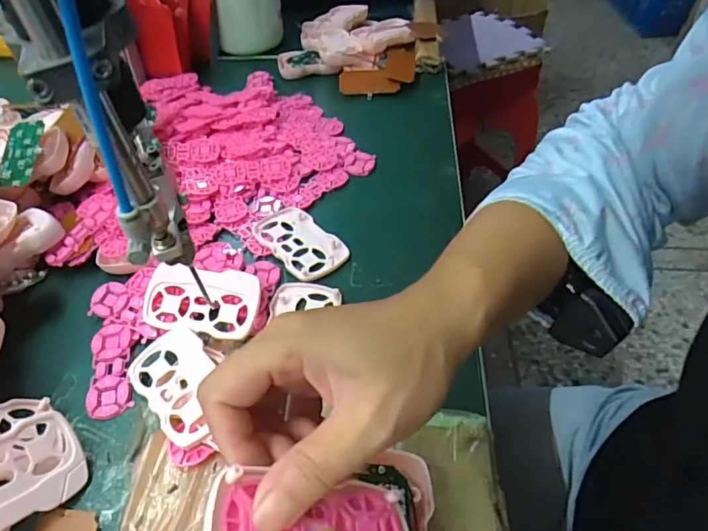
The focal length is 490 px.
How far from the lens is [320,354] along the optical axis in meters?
0.20

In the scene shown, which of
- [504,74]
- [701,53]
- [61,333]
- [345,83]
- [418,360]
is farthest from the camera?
[504,74]

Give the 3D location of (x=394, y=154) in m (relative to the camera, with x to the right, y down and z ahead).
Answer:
(0.041, -0.121, 0.543)

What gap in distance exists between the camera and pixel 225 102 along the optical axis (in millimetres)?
564

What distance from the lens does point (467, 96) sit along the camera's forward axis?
1.19 meters

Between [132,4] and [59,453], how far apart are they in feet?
1.73

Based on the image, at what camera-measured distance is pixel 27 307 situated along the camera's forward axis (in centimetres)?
39.8

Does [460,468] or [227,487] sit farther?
[460,468]

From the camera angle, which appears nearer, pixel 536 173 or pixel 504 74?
pixel 536 173

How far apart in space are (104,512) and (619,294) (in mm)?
321

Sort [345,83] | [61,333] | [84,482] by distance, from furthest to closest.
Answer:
[345,83], [61,333], [84,482]

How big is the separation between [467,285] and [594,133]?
152 mm

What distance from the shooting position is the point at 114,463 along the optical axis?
304 millimetres

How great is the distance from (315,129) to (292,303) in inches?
9.86

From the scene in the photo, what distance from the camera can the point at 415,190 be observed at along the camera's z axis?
51.5 cm

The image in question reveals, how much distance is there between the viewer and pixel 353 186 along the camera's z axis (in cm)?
50.9

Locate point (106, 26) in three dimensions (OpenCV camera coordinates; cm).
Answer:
(-8.4, -8.1, 15.7)

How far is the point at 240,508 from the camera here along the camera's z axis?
0.18m

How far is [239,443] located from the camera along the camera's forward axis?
0.19 meters

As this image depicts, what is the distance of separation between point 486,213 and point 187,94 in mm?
454

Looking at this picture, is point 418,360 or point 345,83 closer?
point 418,360

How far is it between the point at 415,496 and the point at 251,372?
127 millimetres

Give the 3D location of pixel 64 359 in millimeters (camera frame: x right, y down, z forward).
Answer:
(-225, 73, 359)
